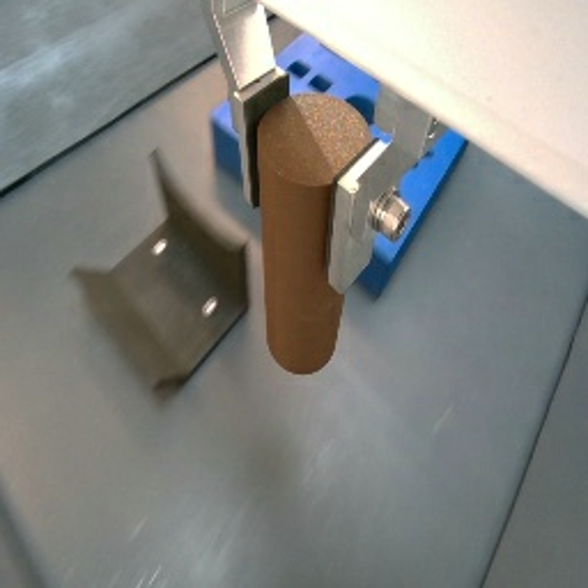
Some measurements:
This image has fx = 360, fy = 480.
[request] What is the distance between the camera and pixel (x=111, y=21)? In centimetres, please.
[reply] 43.8
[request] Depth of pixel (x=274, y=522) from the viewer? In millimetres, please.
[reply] 277
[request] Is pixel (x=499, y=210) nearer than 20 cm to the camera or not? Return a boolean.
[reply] False
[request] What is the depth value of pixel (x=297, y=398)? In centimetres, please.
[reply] 31.8
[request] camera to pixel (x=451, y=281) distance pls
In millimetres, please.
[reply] 379
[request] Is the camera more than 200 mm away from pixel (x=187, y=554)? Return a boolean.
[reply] True
